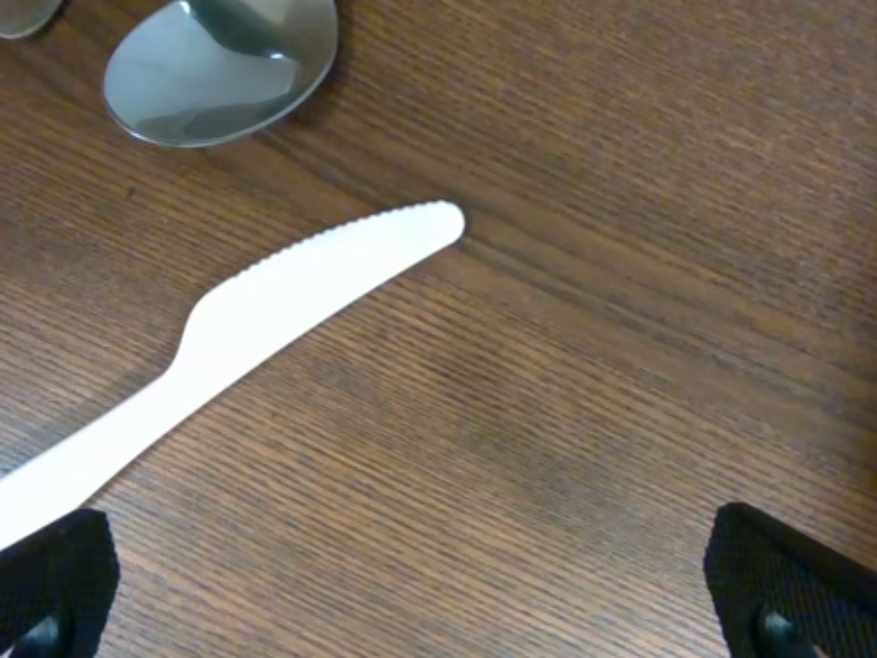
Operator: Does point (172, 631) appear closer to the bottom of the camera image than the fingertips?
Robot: yes
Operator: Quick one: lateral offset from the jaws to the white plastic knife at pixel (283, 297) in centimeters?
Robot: left: 3.3
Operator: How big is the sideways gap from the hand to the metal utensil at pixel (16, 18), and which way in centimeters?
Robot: left: 10.7
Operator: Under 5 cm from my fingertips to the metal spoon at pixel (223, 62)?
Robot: no
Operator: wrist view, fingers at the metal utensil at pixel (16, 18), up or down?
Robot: up
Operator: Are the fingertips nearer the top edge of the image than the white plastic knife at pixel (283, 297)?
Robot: no
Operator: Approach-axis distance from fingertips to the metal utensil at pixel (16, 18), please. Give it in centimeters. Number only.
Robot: 11.5
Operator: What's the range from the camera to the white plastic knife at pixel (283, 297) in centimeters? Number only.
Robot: 16.0
